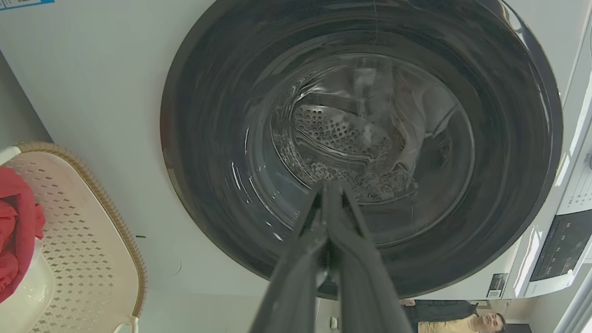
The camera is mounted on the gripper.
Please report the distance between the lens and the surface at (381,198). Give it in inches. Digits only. 18.9
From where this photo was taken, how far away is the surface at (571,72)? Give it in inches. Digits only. 11.4
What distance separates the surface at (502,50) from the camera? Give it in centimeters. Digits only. 28.5
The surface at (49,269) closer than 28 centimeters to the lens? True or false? False.
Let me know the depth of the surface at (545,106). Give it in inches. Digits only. 11.4
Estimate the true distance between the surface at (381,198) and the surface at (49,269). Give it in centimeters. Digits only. 49.6
